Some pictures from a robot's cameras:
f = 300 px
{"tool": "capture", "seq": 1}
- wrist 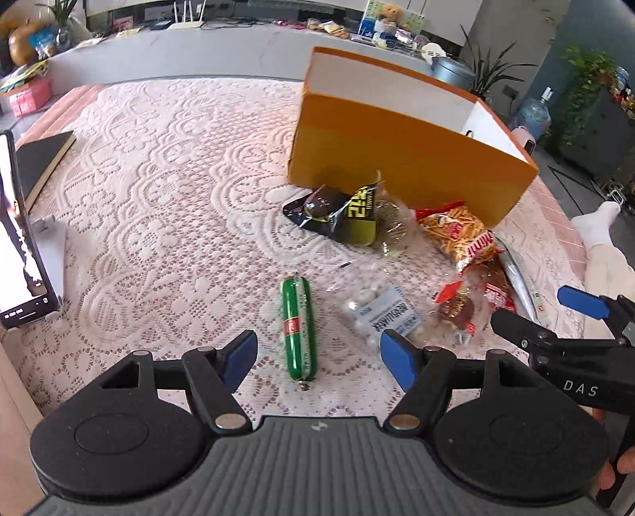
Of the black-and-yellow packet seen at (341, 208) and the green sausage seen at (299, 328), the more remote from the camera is the black-and-yellow packet.
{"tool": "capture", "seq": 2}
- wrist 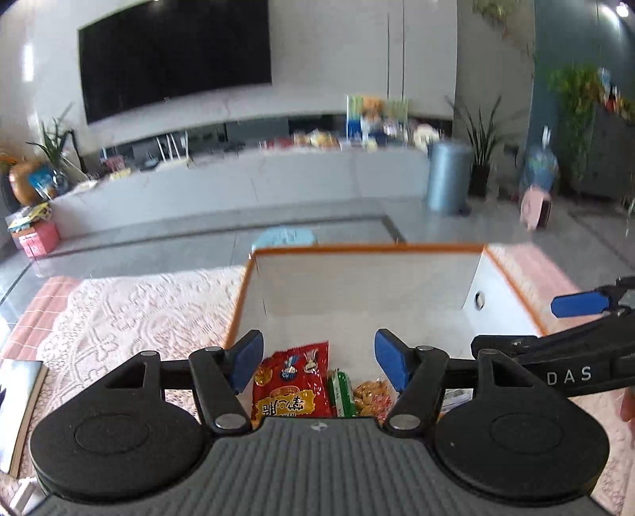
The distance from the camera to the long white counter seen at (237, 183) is 1517 mm.
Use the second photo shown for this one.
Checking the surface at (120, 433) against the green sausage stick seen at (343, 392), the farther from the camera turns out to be the green sausage stick seen at (343, 392).
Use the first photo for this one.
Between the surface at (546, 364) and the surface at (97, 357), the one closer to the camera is the surface at (546, 364).
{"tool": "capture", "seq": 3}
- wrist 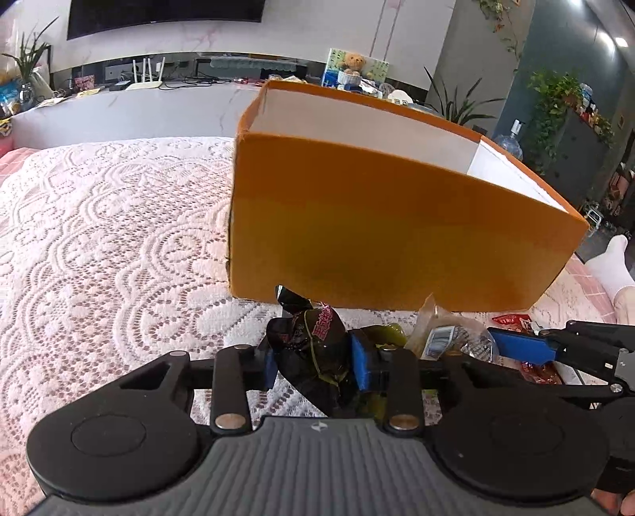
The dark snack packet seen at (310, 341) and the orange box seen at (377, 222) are 76 mm apart.
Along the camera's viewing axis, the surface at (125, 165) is 308 mm out.
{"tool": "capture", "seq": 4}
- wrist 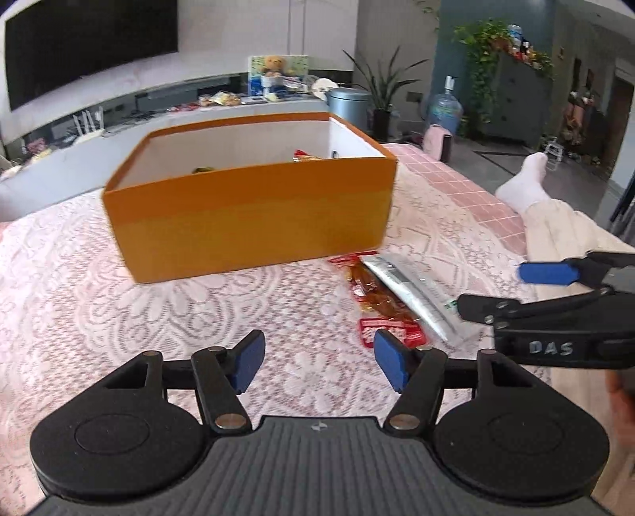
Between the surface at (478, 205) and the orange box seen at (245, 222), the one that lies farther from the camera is the surface at (478, 205).
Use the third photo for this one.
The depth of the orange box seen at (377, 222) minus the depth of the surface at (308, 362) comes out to 37 mm.
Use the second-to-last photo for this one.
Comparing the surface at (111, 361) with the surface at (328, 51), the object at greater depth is the surface at (328, 51).
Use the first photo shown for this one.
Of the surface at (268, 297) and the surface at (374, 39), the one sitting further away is the surface at (374, 39).
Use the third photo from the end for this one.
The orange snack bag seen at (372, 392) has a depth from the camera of 281 mm.
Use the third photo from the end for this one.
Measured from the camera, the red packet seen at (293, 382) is 287 mm away.
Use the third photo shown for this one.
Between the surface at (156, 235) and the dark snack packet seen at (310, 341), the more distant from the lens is the surface at (156, 235).
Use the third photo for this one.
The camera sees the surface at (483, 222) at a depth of 166 mm.
